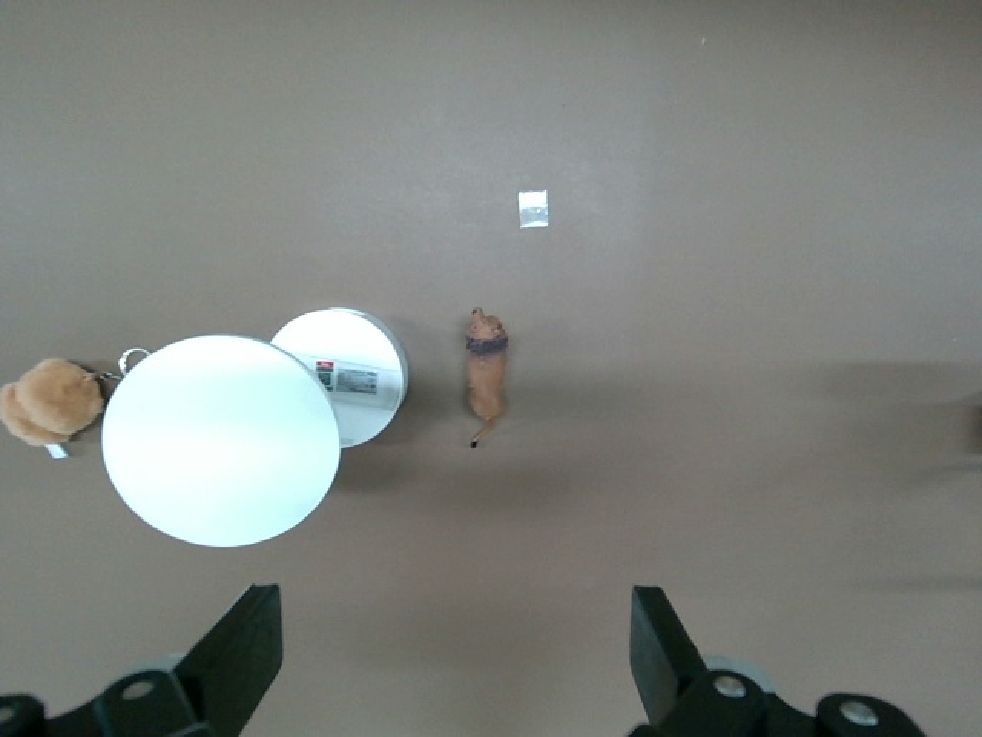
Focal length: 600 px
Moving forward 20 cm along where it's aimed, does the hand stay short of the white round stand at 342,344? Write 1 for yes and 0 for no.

1

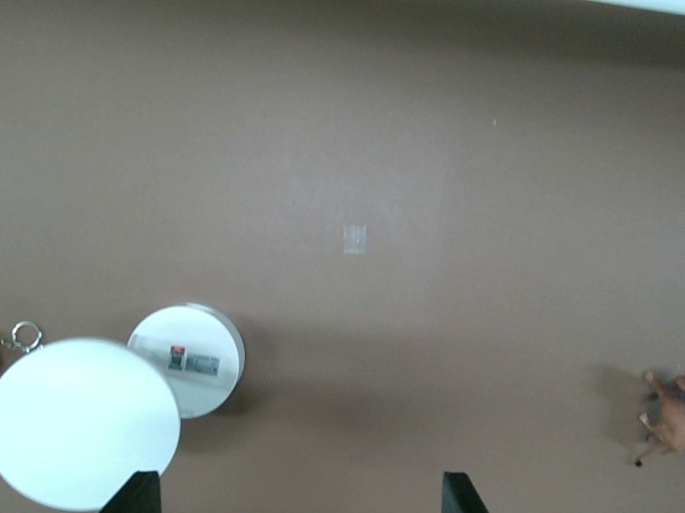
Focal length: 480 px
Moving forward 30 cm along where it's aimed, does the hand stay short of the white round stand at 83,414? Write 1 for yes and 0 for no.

0

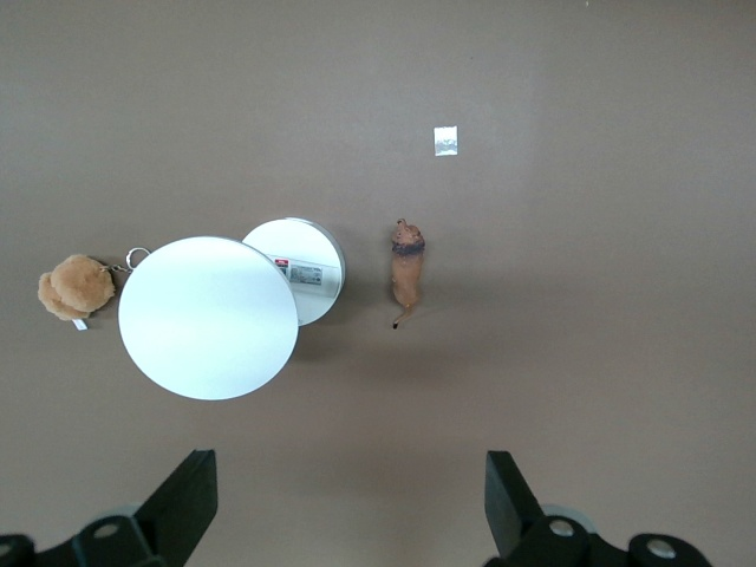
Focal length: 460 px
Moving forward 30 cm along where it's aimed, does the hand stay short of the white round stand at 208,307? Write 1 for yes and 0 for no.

0

